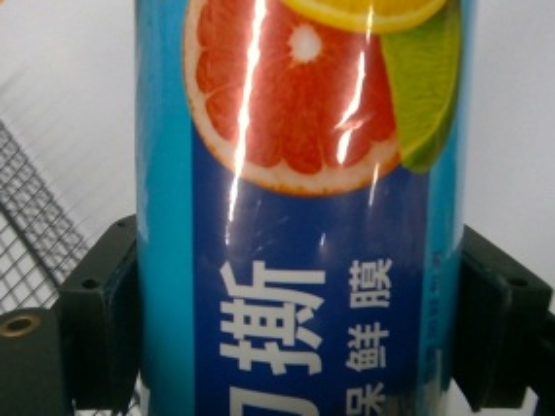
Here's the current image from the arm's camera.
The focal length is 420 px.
Q: Give a pixel on the blue box, and its distance along the optical axis in centimeters. Not visible? Then just say 'N/A'.
A: <304, 224>, 5.5 centimetres
Q: Estimate the camera's range to point <520, 333>. In centimeters, please.
A: Roughly 6.8 centimetres.
